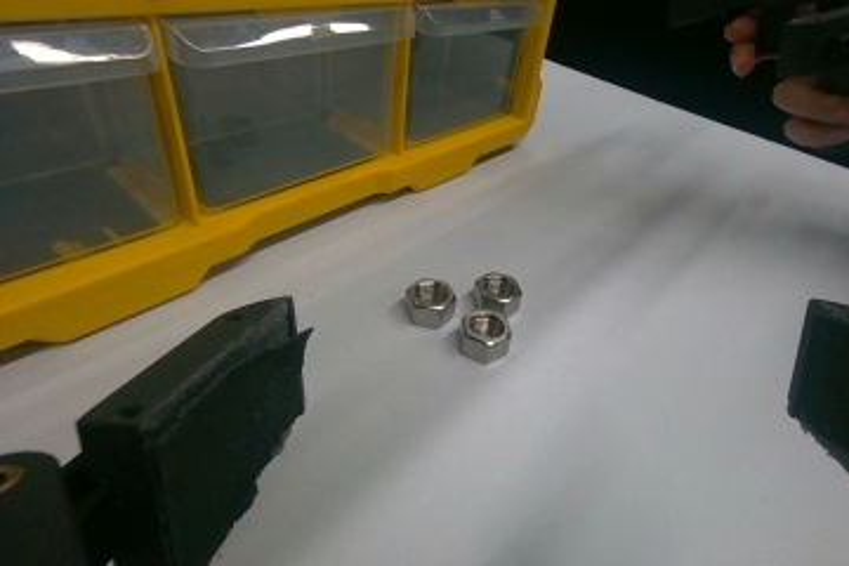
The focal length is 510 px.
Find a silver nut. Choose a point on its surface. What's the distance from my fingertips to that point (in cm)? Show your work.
Where the fingertips would meet: pixel (543, 317), depth ≈ 11.4 cm
Silver nut: pixel (494, 288), depth ≈ 25.1 cm
Ahead = object depth - fingertip depth = 25.1 - 11.4 = 13.7 cm
Right of the fingertips ≈ -1.3 cm
Down from the fingertips ≈ -0.5 cm
Distance = √(ahead² + right² + down²) = √(13.7² + (-1.3)² + (-0.5)²) = 13.8 cm
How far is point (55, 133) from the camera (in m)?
0.17
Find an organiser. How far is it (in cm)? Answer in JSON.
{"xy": [86, 178], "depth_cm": 18.1}
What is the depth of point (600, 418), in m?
0.21
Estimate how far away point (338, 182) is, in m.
0.27
